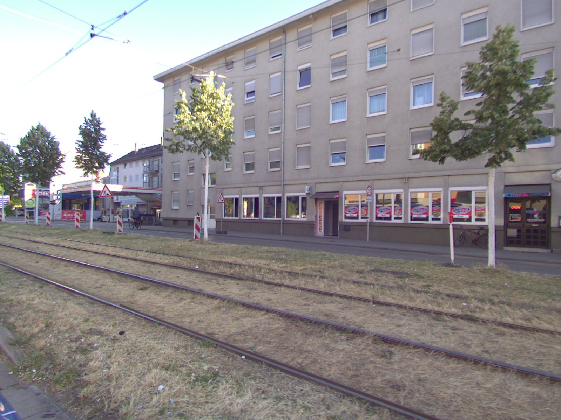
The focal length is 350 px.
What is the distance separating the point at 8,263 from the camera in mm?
8474

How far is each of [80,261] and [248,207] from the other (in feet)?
73.9

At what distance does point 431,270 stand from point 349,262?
1.97 metres

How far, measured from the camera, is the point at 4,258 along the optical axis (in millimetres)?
9358

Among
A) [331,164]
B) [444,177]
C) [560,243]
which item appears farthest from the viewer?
[331,164]

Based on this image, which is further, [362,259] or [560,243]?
[560,243]

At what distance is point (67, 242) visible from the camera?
1473 cm

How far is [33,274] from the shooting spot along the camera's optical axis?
7.10 meters

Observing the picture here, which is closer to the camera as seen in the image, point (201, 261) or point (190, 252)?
point (201, 261)

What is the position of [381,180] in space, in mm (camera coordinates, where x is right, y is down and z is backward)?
(5860, -1684, -20896)

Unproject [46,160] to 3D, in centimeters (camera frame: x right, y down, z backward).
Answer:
(-1911, -397, -2741)

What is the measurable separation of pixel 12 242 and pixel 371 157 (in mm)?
20369

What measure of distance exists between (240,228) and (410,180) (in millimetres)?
13213

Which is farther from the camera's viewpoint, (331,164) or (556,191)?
(331,164)

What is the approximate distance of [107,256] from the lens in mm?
10474

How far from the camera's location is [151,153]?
62483 millimetres

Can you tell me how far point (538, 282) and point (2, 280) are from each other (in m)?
10.2

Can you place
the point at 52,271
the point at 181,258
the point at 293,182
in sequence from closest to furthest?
the point at 52,271, the point at 181,258, the point at 293,182

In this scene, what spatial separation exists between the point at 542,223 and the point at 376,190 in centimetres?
776

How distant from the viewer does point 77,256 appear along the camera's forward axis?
33.9 feet

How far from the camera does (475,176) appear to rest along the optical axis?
1808 centimetres

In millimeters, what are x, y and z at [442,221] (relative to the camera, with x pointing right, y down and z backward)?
(8465, 581, -18961)

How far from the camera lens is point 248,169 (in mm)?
27197
